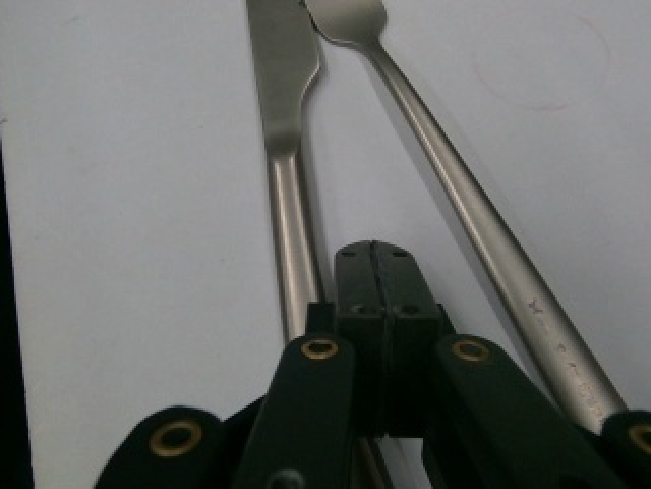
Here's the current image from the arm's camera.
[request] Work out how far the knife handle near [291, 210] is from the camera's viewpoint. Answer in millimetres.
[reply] 122
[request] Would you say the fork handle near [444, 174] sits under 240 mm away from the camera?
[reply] yep
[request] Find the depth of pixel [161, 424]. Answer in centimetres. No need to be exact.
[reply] 6
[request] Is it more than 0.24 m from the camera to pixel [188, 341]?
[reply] nope
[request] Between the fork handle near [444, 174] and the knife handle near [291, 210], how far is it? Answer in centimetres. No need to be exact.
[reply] 4
